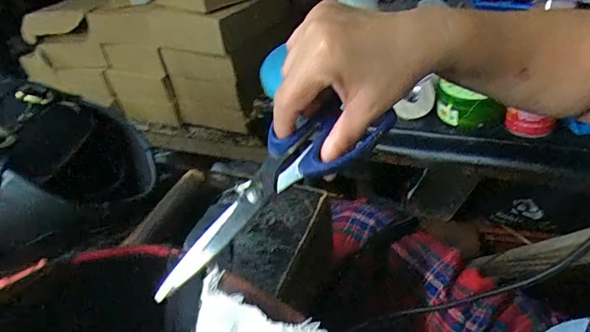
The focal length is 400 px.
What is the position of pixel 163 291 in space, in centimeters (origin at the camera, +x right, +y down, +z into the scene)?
(-7.7, 7.3, 23.2)

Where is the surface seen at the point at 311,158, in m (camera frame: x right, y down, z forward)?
(0.011, -0.005, 0.262)

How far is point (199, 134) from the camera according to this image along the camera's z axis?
1155mm

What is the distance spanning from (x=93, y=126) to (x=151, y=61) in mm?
750

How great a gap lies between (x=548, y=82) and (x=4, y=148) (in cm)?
42.5

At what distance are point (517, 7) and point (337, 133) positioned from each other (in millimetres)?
458

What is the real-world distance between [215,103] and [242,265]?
878 millimetres

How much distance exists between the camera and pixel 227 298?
0.847 ft

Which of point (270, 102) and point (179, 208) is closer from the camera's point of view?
point (179, 208)

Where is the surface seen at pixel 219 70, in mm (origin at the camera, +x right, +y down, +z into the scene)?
(-181, -231, 963)

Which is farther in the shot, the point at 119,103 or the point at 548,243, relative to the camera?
the point at 119,103

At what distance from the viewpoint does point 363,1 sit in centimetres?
78.3

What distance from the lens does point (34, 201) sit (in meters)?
0.31

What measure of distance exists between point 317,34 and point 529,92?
0.639 feet

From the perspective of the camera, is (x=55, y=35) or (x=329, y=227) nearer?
(x=329, y=227)

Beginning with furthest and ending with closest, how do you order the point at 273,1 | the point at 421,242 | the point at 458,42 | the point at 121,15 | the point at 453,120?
the point at 121,15 > the point at 273,1 > the point at 453,120 > the point at 421,242 > the point at 458,42

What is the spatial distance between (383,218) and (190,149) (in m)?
0.81

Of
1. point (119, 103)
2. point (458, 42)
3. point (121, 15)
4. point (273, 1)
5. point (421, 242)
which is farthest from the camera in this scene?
point (119, 103)

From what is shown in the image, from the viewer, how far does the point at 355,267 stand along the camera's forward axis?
1.606 ft

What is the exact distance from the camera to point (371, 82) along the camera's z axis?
249mm

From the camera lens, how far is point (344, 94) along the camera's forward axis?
0.25 meters

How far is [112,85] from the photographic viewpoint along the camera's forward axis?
115.4 cm

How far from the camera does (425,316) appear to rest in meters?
0.43
